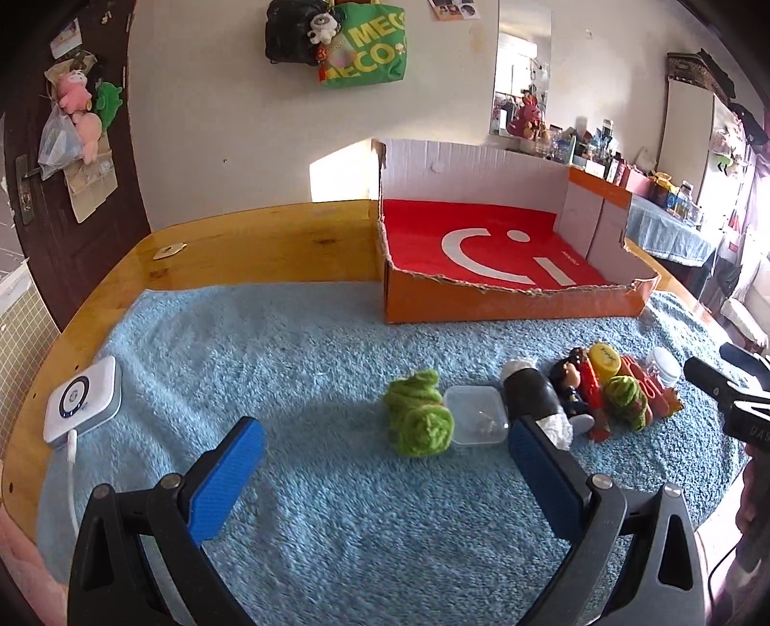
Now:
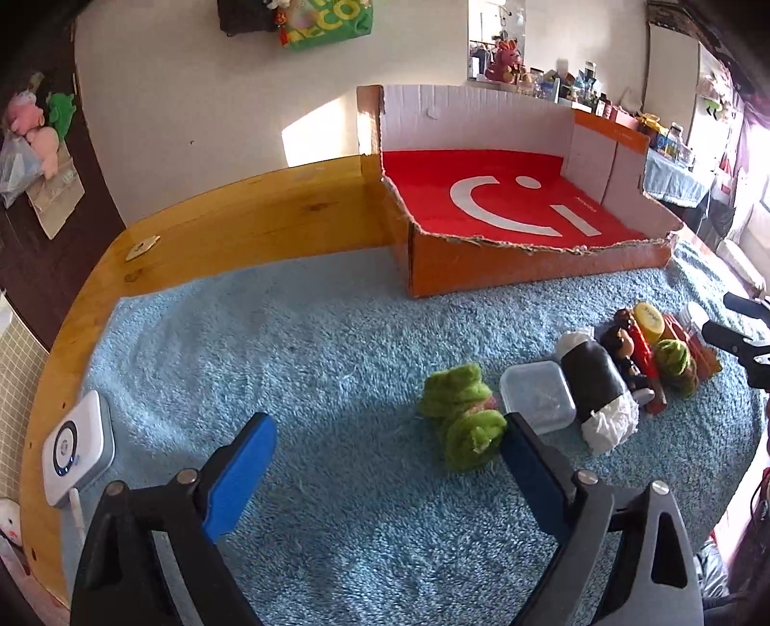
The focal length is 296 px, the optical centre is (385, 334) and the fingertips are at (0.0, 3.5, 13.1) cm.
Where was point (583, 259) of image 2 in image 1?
[541, 301]
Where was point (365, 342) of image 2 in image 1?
[341, 351]
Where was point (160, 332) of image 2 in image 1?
[177, 321]
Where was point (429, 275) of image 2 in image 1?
[400, 306]
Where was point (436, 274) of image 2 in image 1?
[407, 305]
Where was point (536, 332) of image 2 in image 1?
[488, 360]
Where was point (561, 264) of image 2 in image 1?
[521, 306]
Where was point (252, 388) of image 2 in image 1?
[246, 373]
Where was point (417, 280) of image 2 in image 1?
[391, 309]
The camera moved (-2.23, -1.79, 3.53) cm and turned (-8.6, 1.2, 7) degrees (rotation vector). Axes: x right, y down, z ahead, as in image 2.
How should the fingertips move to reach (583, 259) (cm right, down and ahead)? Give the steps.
Same point in image 1: (541, 301)
Lens distortion: too large to triangulate
Estimated depth: about 15.8 cm
Right of the camera: about 13.1 cm
Down from the camera: about -4.9 cm
From the fingertips = (right, down, depth) - fingertips = (13.1, -4.9, 15.8) - (0.0, 3.5, 13.1) = (13.1, -8.4, 2.7) cm
Would the fingertips close on that exact spot? no
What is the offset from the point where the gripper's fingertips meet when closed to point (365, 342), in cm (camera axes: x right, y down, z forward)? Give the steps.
Same point in image 1: (341, 351)
Lens distortion: small
Corrected for the turn = (341, 351) rotated by (8.6, -1.2, -7) degrees = (334, 312)
Disparity in x = 334 - 365 = -31 px
Pixels from centre = 334 - 385 = -51 px
Depth = (focal length * move right - pixels from centre * move ahead) / disparity = (296 * (-2.23) - (-51) * 3.53) / (-31) = (-660.08 - (-180.03)) / (-31) = -480.05 / (-31) = 15.5 cm
Right of the camera = (x - centre x) * depth / focal length = (365 - 385) * 15.5 / 296 = -1.0 cm
Down from the camera = (y - centre y) * depth / focal length = (342 - 334) * 15.5 / 296 = 0.4 cm
From the fingertips = (right, down, depth) - fingertips = (-1.0, 0.4, 15.5) - (0.0, 3.5, 13.1) = (-1.0, -3.1, 2.4) cm
Would the fingertips close on that exact spot? no
